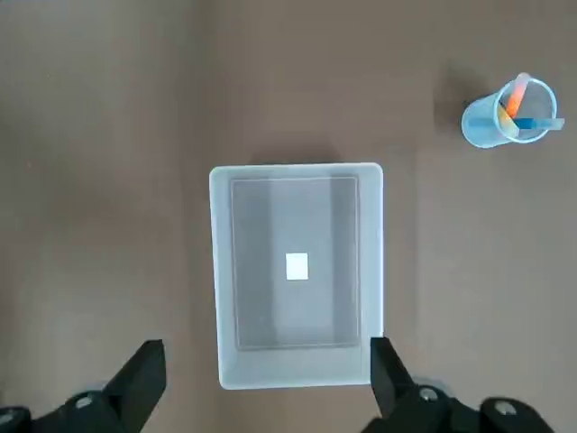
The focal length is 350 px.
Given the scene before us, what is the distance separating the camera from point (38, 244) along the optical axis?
0.58 meters

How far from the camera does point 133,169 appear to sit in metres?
0.57

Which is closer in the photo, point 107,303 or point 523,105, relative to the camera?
point 523,105

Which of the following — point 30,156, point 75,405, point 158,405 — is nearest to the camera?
point 75,405

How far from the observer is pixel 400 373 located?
110 mm

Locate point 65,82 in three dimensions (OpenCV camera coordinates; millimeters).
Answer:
(-361, -218, 557)

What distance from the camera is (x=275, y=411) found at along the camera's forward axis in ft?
2.00

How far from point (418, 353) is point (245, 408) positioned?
0.32 meters

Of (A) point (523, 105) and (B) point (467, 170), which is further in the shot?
(B) point (467, 170)

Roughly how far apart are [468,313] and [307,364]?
0.959ft

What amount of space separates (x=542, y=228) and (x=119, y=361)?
760 mm

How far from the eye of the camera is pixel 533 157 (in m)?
0.58

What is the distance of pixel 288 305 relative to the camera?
597 millimetres

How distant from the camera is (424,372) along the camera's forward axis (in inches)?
23.98

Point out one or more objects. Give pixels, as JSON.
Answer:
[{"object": "clear box", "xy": [297, 274]}]

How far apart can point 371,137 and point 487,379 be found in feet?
1.55

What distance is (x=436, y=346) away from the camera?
1.987 feet

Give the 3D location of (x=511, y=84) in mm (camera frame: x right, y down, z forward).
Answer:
(309, -186, 481)
